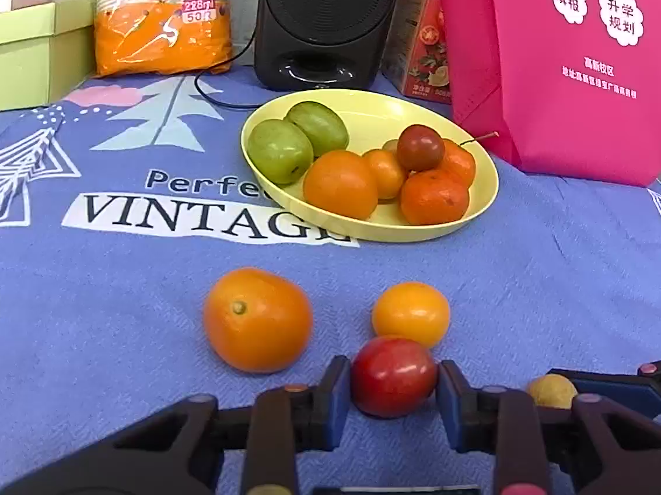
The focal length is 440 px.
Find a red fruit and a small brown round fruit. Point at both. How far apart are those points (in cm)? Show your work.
Red fruit: at (392, 372), depth ≈ 13.9 cm
Small brown round fruit: at (422, 148), depth ≈ 25.6 cm
Offset across the image ≈ 10.6 cm
Depth offset = 25.6 − 13.9 = 11.7 cm
Distance = √(offset across the image² + depth offset²) = √(10.6² + 11.7²) = 15.8 cm
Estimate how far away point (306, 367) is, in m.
0.17
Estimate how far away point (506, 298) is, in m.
0.23
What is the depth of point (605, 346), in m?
0.22
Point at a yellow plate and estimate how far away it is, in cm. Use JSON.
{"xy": [373, 117], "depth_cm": 36.0}
